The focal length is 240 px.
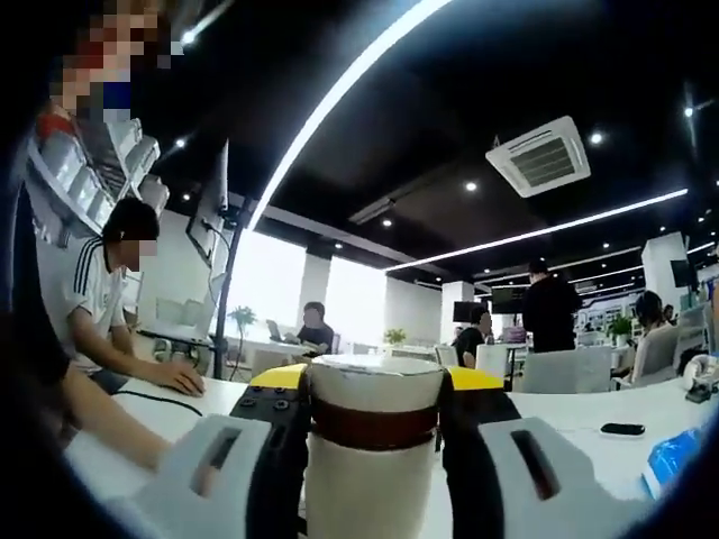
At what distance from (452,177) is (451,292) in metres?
3.872

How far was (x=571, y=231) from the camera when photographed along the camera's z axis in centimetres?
327.6

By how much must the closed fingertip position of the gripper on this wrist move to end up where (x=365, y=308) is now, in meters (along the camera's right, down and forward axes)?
(-0.149, 0.971, 5.141)

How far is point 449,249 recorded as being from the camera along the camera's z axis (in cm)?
481.5

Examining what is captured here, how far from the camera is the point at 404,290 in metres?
5.995

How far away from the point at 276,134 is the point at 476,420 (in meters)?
2.892

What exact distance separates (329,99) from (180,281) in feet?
11.404

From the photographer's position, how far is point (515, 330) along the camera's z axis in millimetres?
2409

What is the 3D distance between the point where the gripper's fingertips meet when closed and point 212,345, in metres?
0.792

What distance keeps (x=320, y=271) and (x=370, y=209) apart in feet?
6.233

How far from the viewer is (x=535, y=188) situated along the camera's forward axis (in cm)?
214.6

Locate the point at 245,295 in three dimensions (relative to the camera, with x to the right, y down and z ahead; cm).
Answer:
(-218.9, 58.0, 368.1)

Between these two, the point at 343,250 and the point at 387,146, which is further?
the point at 343,250

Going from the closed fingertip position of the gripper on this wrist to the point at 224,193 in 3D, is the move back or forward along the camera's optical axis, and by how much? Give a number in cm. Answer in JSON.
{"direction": "forward", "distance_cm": 68.1}

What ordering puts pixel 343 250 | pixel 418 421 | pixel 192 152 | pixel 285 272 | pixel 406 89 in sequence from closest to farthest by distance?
1. pixel 418 421
2. pixel 406 89
3. pixel 192 152
4. pixel 285 272
5. pixel 343 250

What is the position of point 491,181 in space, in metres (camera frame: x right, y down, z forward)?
(1.552, -1.054, 2.683)

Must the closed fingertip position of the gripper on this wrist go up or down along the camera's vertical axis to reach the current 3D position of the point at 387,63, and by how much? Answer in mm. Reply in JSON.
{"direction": "up", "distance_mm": 1722}

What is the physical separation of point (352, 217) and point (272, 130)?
2.082 meters

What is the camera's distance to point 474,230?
393.7 cm

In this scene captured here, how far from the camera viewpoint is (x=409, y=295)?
235.86 inches

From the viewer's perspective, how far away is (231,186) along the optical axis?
3.158m

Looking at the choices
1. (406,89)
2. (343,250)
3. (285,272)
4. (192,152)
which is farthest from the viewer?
(343,250)

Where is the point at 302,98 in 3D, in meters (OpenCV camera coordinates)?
(-0.668, -1.590, 1.829)

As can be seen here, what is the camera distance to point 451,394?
0.267 ft

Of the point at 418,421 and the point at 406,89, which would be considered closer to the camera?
the point at 418,421

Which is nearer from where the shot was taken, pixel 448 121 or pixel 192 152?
pixel 448 121

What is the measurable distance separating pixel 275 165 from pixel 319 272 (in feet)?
8.526
